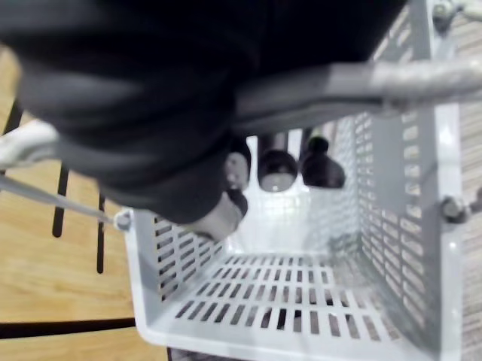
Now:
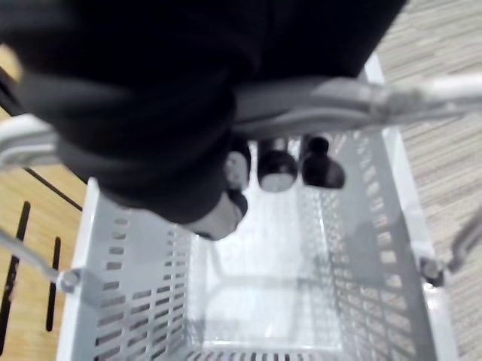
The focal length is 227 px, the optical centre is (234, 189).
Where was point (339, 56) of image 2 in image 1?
on the gripper
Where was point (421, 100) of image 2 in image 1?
moved
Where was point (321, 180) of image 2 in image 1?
on the gripper
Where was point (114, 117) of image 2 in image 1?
on the gripper
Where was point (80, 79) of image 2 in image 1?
on the gripper
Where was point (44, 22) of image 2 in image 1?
on the gripper
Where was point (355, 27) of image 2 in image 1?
on the gripper
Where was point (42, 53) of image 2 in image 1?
on the gripper
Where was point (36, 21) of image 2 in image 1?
on the gripper
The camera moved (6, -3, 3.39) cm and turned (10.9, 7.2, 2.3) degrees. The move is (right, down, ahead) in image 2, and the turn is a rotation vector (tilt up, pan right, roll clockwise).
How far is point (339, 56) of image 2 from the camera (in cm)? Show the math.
In image 1: it moves with the camera, so can't triangulate
Estimated depth ≈ 5.9 cm
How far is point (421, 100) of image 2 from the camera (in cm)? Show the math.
In image 1: it moved, so can't triangulate
Estimated depth ≈ 6.5 cm
